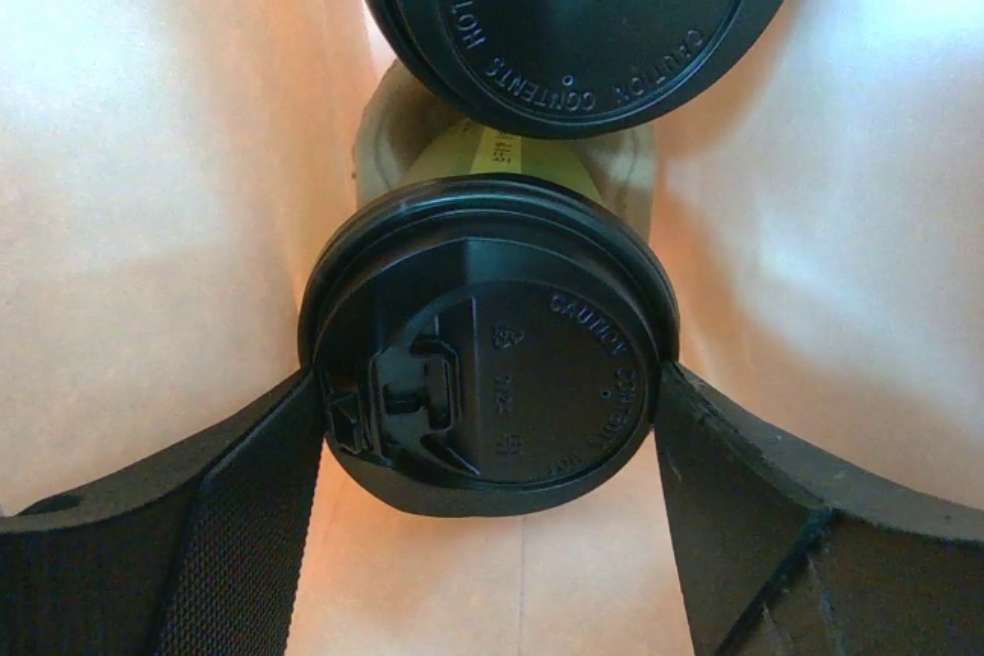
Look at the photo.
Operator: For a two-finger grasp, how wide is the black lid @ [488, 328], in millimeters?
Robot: Approx. 81mm.
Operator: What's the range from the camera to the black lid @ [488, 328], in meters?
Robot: Approx. 0.133m.
